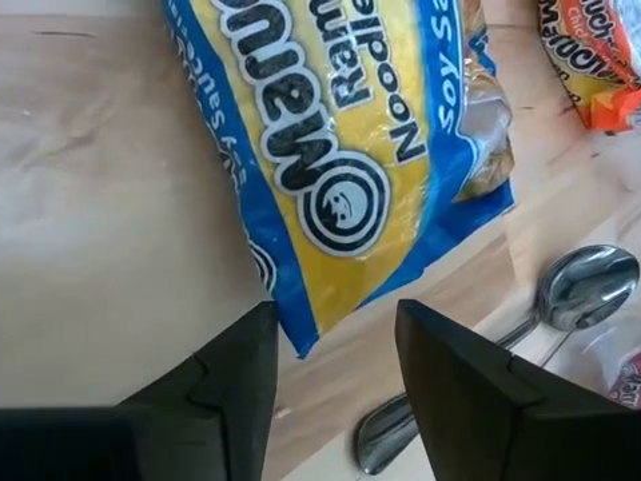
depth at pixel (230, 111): 9.7 cm.
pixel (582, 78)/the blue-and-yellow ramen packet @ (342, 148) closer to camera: The blue-and-yellow ramen packet @ (342, 148).
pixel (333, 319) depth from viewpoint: 10.4 cm.
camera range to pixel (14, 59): 9.1 cm.
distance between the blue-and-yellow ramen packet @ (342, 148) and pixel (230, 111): 2.7 cm.
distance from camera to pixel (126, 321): 10.1 cm.
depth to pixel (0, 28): 9.0 cm.
